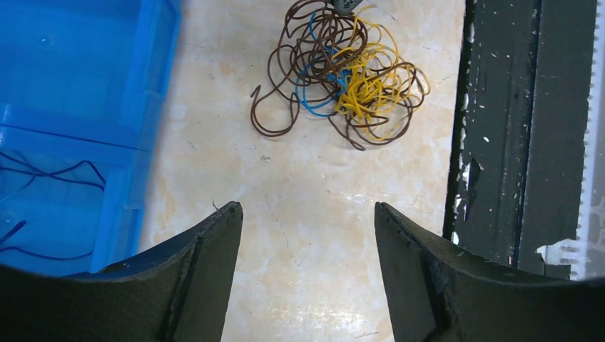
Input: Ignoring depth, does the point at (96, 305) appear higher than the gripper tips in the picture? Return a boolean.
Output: False
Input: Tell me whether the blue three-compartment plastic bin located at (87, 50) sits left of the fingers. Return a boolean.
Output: True
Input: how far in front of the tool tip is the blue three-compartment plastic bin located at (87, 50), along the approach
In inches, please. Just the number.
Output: 6
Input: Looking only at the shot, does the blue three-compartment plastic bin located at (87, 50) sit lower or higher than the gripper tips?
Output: Higher
